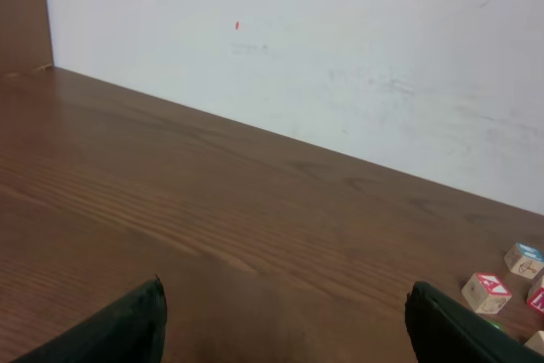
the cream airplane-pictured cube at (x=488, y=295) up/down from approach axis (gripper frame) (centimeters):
17.9 down
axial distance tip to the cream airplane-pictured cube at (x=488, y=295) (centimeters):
17.7
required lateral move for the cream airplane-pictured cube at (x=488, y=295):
right
